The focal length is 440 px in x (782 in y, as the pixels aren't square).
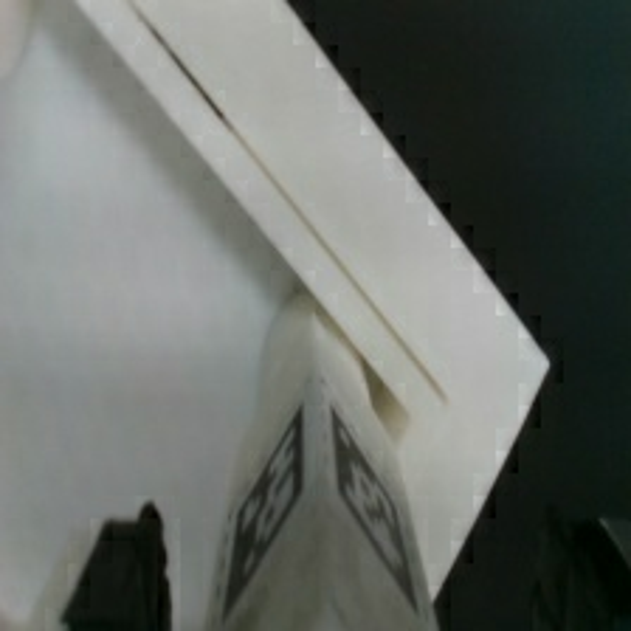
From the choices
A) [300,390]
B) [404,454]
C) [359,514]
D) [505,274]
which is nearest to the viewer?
[359,514]

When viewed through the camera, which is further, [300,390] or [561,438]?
[561,438]

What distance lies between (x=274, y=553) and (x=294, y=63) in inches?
2.45

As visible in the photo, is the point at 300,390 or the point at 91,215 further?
the point at 91,215

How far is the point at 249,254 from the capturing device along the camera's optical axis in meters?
0.136

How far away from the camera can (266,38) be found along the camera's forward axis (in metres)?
0.101

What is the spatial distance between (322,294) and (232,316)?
0.039 metres

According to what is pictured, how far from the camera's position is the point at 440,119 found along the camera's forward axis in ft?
0.440

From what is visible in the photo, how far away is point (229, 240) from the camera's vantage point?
13.5 cm

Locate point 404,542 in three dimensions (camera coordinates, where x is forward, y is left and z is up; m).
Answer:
(0.088, -0.017, -0.026)

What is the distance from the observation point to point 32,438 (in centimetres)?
14.3

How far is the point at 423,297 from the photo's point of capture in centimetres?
11.4

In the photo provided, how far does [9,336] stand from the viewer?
0.451ft

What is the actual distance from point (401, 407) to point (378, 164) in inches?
1.49

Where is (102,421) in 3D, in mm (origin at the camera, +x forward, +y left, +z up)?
(144, 70, -20)

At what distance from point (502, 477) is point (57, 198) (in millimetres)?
152

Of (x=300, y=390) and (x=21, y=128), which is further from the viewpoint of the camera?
(x=21, y=128)

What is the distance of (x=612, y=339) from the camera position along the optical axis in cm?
14.9

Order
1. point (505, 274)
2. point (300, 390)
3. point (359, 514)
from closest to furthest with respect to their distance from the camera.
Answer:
point (359, 514) → point (300, 390) → point (505, 274)

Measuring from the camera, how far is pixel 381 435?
114mm

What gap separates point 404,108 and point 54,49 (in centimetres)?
9.9

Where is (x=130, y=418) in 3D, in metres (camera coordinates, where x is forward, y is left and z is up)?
(0.144, 0.061, -0.020)
